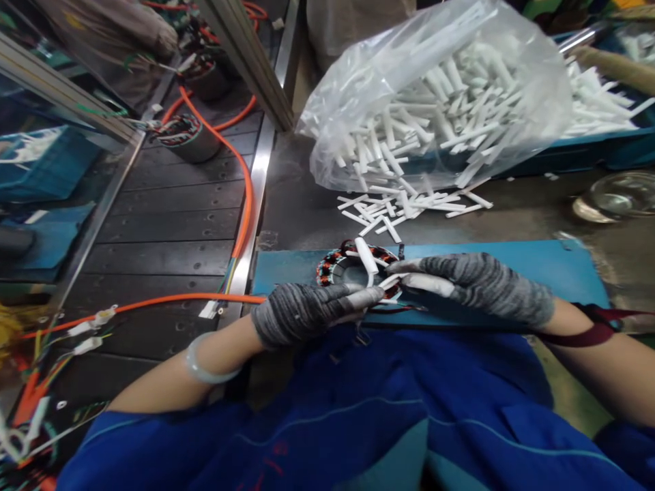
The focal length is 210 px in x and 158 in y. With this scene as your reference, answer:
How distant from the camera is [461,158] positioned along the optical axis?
0.314 m

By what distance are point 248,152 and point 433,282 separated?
1.935 feet

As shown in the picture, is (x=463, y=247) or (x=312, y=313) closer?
(x=312, y=313)

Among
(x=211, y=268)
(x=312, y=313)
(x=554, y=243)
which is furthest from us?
(x=211, y=268)

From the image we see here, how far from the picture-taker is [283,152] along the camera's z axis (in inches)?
20.64

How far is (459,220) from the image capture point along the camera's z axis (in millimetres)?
366

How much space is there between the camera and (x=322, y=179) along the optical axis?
31.8cm

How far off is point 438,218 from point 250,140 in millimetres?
541

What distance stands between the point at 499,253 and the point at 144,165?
36.98 inches

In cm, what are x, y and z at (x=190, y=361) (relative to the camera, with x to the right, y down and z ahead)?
(-15.5, 17.4, 24.1)

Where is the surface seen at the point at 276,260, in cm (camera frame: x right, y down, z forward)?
(-9.8, 3.9, 40.6)

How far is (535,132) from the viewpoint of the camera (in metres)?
0.240

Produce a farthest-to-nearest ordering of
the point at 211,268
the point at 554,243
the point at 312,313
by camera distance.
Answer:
the point at 211,268 → the point at 554,243 → the point at 312,313

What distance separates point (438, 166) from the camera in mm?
320

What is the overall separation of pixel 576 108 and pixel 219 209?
650mm

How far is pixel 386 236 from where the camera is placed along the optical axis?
382 mm

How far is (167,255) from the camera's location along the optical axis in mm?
486

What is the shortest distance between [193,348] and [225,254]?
0.816ft

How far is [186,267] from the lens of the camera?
0.463m

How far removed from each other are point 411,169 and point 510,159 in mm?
121

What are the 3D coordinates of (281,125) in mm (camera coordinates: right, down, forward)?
(-113, -388, 523)

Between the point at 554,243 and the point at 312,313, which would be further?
the point at 554,243
